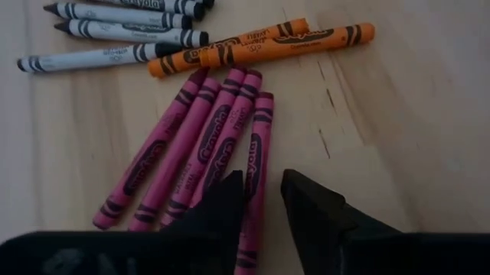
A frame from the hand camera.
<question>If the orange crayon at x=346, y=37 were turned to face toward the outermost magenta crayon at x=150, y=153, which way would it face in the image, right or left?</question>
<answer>left</answer>
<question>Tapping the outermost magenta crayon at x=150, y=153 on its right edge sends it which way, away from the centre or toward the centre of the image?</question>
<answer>away from the centre</answer>
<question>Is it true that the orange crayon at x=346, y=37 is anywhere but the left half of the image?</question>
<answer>yes</answer>
